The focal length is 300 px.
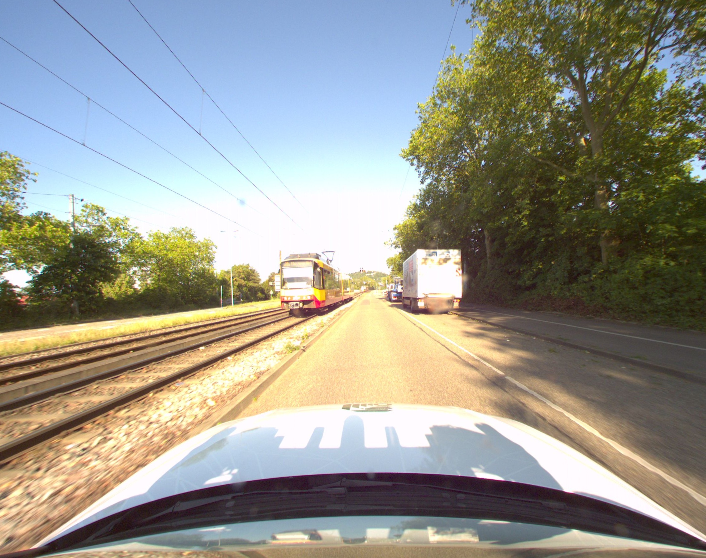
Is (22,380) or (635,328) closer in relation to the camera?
(22,380)

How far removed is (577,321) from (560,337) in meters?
3.64

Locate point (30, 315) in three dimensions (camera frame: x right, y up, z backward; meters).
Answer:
(-25.77, -2.89, -25.18)

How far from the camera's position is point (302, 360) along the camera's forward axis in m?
6.69

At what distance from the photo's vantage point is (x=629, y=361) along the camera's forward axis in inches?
233

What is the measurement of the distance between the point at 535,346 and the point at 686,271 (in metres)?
5.83

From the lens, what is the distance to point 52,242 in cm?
2365

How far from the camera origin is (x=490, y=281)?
21672mm

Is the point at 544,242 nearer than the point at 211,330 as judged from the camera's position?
No

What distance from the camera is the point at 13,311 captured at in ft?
81.8

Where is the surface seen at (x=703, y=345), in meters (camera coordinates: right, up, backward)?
(7.59, -1.43, -6.29)

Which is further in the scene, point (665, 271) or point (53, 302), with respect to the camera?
point (53, 302)

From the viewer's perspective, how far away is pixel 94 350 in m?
8.97

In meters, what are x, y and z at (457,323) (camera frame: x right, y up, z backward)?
(4.55, -1.93, -12.95)

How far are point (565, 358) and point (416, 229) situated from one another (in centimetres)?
3818

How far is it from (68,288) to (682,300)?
135ft

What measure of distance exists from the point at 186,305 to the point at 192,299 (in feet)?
12.6

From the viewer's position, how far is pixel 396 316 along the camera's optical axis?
17.2 meters

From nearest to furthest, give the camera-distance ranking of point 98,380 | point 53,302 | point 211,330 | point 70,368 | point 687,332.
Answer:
point 98,380
point 70,368
point 687,332
point 211,330
point 53,302

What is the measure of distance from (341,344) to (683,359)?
719 cm

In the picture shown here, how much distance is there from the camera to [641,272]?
32.5 feet

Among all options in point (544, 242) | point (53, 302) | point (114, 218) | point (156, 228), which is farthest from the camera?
point (156, 228)

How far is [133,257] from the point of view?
40.1m
